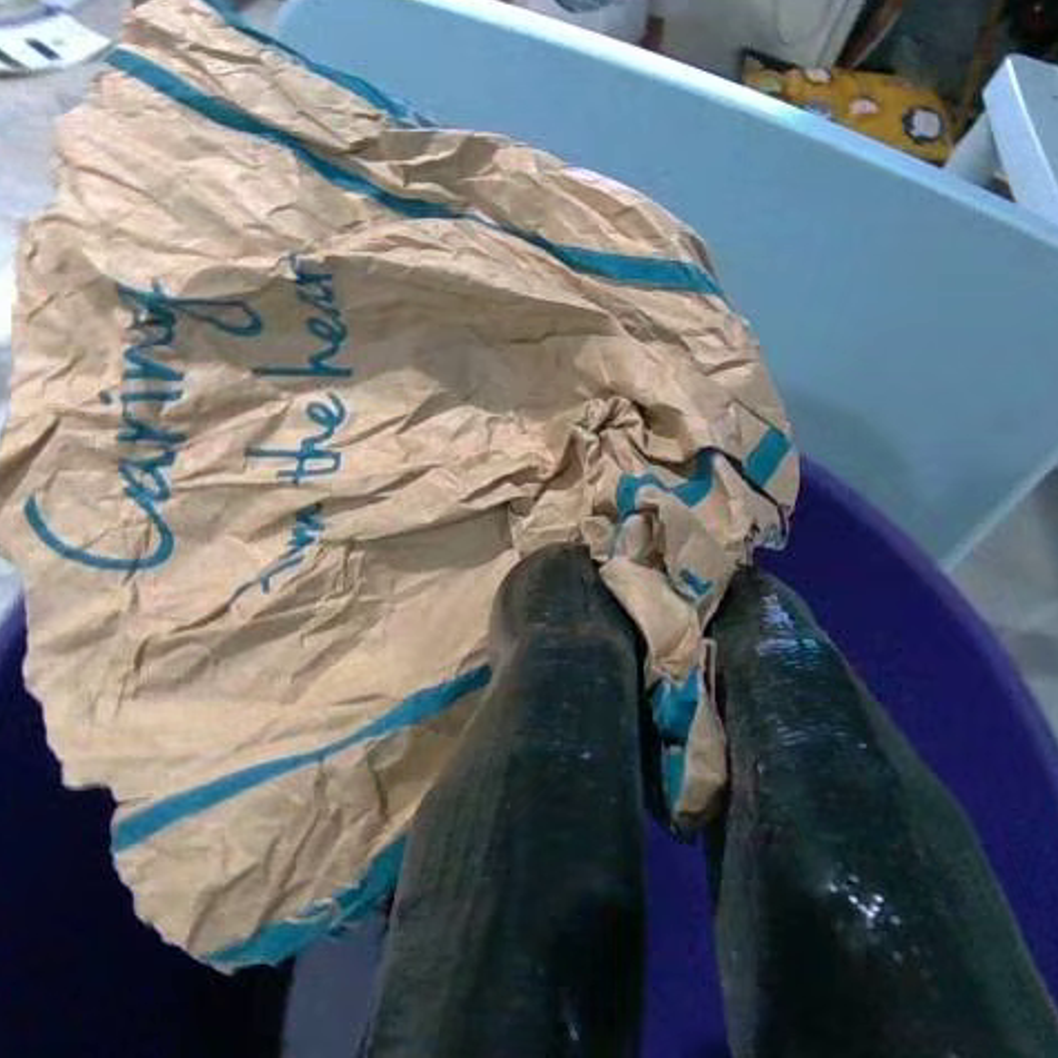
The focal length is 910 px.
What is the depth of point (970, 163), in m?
1.006
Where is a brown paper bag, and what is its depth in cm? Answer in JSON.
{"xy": [350, 355], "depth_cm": 13.2}
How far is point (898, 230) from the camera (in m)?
0.340
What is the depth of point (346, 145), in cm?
13.3
